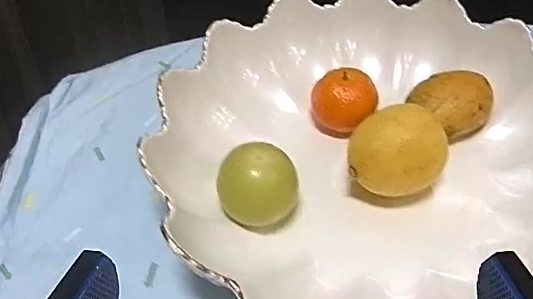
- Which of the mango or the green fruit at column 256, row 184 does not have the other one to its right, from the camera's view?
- The mango
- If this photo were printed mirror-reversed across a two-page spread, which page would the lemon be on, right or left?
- Left
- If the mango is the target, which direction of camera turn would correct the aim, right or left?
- Right
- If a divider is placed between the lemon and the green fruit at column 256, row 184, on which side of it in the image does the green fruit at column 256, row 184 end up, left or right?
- Left
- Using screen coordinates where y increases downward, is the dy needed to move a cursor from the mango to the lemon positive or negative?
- Positive
